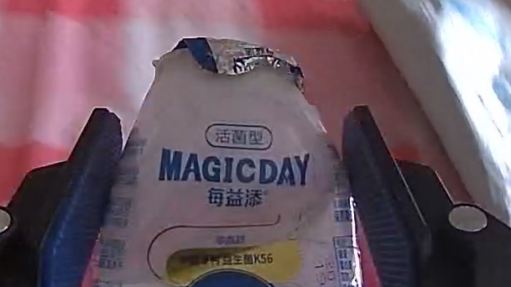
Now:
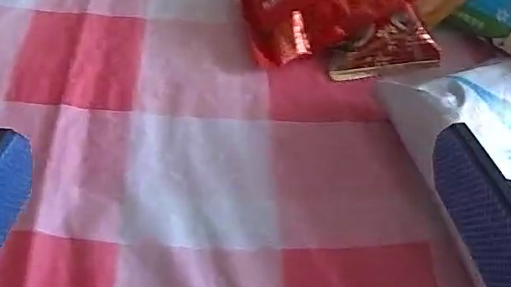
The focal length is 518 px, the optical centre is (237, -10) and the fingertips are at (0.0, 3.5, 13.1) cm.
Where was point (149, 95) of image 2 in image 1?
[139, 6]
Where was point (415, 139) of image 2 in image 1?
[399, 52]
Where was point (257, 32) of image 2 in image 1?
out of view
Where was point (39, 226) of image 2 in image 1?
[37, 135]
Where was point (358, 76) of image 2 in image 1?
out of view
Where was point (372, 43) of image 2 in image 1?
out of view
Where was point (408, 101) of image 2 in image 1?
[390, 13]
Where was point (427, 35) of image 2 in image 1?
out of view
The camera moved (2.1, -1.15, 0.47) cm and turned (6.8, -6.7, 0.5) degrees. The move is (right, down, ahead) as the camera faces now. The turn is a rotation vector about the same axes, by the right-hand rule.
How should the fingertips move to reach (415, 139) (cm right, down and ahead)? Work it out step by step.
Same point in image 1: (399, 52)
Lens distortion: too large to triangulate
Estimated depth ≈ 18.8 cm
Right of the camera ≈ 7.0 cm
Down from the camera ≈ 5.8 cm
From the fingertips = (right, down, depth) - fingertips = (7.0, 5.8, 18.8) - (0.0, 3.5, 13.1) = (7.0, 2.3, 5.7) cm
If I closed now, would that point be between the fingertips? no
